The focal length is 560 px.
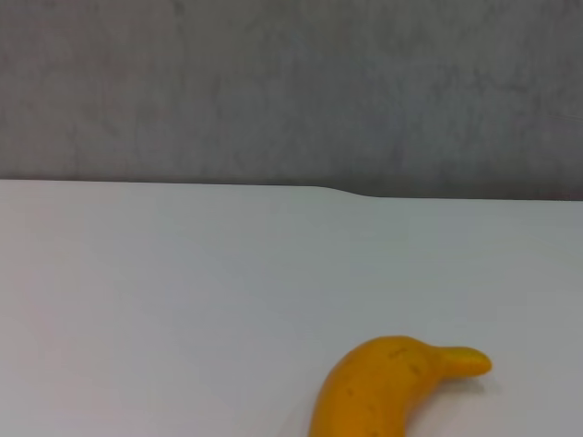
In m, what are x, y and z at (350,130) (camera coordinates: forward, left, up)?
(0.513, -0.053, 0.080)

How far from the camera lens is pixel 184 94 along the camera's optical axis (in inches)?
18.99

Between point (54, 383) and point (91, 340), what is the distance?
0.118 ft

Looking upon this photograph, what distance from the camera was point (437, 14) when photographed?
1.553 ft

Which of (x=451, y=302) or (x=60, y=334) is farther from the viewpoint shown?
(x=451, y=302)

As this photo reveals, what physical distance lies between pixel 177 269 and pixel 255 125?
16.9cm

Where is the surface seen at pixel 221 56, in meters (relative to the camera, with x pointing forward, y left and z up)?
(0.471, 0.058, 0.135)

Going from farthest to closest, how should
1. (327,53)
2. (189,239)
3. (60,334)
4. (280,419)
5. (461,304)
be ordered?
(327,53) → (189,239) → (461,304) → (60,334) → (280,419)

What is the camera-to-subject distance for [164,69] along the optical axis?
0.471 metres

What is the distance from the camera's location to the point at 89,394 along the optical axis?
284mm

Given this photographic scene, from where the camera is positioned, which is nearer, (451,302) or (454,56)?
(451,302)

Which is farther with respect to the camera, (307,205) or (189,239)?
(307,205)

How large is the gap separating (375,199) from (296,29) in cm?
16.5

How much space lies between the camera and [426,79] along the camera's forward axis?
49.8 cm

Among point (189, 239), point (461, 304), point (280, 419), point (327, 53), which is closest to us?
point (280, 419)

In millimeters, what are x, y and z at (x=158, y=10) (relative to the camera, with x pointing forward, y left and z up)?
(451, 106, 166)

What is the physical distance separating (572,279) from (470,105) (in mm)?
182

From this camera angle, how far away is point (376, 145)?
52.3 centimetres

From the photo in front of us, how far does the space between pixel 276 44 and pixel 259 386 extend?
0.960 feet

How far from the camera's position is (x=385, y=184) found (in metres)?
0.546

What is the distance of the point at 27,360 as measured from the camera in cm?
30.2

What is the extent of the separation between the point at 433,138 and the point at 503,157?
0.074m

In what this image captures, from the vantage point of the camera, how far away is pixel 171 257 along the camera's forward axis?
15.88 inches
